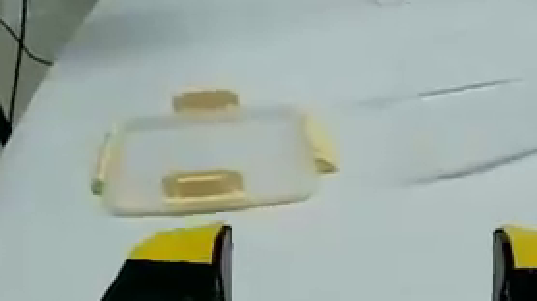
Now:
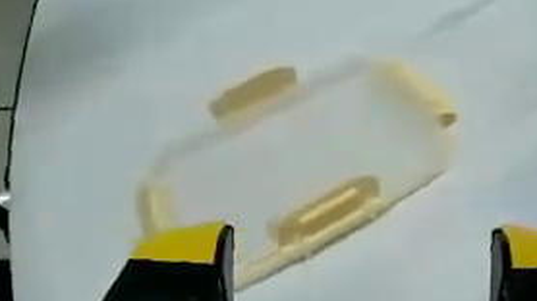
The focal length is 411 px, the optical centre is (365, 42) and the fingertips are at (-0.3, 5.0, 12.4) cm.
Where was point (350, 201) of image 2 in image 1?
[218, 183]
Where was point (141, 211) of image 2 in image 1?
[99, 156]
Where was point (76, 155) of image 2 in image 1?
[78, 105]
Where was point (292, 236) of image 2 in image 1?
[174, 191]
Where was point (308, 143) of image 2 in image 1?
[223, 148]
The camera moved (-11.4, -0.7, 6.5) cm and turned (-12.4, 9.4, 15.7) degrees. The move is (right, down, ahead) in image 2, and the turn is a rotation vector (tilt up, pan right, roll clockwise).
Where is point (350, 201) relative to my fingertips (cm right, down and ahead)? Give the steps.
In image 1: (218, 183)
Lens distortion: too large to triangulate
Estimated depth ≈ 19.4 cm
Right of the camera ≈ -0.7 cm
Down from the camera ≈ 8.0 cm
From the fingertips = (right, down, depth) - fingertips = (-0.7, 8.0, 19.4) - (-0.3, 5.0, 12.4) = (-0.4, 3.0, 7.0) cm
Between the fingers? no
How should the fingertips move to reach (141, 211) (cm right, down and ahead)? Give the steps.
In image 1: (99, 156)
Lens distortion: too large to triangulate
Estimated depth ≈ 21.6 cm
Right of the camera ≈ -14.2 cm
Down from the camera ≈ 10.7 cm
From the fingertips = (right, down, depth) - fingertips = (-14.2, 10.7, 21.6) - (-0.3, 5.0, 12.4) = (-13.9, 5.7, 9.2) cm
Between the fingers? no
